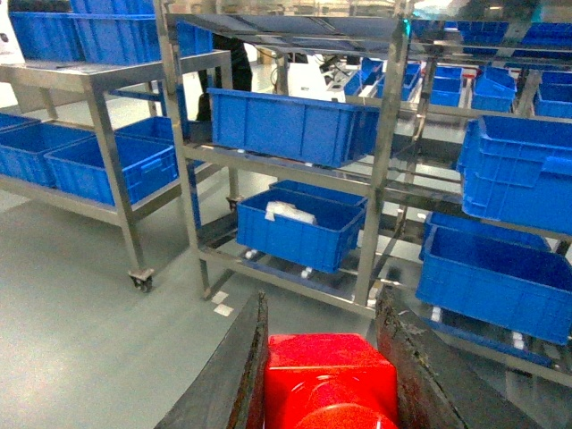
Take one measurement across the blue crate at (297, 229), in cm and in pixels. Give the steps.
Physical size ≈ 45.4 cm
Edge pixels: (237, 215), (354, 242)
Size in the image = √((354 − 237)² + (242 − 215)²) = 120 px
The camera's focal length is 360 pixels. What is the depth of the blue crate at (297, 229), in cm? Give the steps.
Depth = focal length × physical size ÷ size in the image = 360 × 45.4 ÷ 120 = 136.2 cm
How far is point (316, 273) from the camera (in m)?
1.45
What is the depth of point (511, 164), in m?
0.68
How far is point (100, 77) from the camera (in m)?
1.12
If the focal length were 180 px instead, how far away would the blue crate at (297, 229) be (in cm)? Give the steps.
Depth = focal length × physical size ÷ size in the image = 180 × 45.4 ÷ 120 = 68.1 cm
